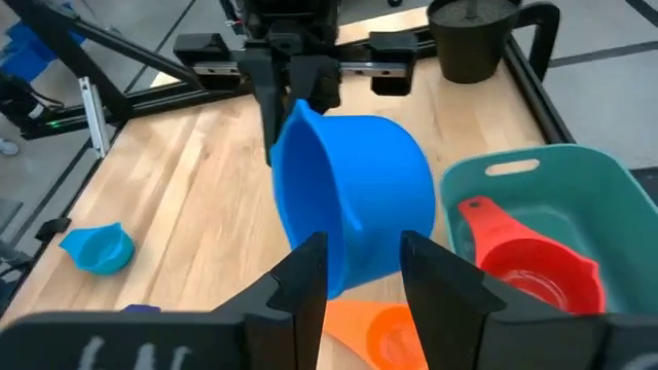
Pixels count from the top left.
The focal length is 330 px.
The separation between the fingertips and the blue cup at (353, 175) measures 1 inch.
